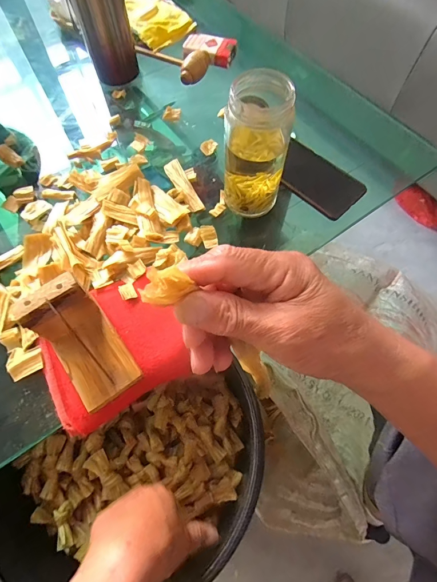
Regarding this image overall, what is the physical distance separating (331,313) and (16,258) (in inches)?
15.33

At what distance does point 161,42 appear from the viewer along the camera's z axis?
549 mm

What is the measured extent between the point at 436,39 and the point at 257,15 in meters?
0.566

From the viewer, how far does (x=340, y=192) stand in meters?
0.463

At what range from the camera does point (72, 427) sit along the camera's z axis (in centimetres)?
31.8

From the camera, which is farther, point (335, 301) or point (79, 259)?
point (79, 259)

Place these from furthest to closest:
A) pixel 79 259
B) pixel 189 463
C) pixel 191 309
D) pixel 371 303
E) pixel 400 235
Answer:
1. pixel 400 235
2. pixel 371 303
3. pixel 189 463
4. pixel 79 259
5. pixel 191 309

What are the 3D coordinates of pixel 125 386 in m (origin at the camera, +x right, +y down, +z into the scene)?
(-0.092, 0.094, 0.318)

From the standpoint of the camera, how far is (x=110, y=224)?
0.404 meters

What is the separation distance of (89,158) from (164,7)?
34.5 cm

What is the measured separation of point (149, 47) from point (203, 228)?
37.2 centimetres

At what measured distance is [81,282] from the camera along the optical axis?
0.375 meters

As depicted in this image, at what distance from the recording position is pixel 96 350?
33.4 cm

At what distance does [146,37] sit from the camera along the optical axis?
54.3 centimetres

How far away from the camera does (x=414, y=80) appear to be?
700 mm

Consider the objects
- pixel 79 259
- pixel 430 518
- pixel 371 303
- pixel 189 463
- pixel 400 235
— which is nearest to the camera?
pixel 430 518

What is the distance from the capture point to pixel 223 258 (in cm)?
17.3

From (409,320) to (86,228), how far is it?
64.1 centimetres

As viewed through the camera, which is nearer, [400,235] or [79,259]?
[79,259]

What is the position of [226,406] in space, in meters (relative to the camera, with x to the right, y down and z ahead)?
(0.011, 0.158, 0.441)

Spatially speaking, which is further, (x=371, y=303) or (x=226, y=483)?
(x=371, y=303)

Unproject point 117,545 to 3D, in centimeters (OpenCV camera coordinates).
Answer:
(-7.7, 19.5, 24.6)

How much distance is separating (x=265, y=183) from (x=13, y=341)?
33.9cm
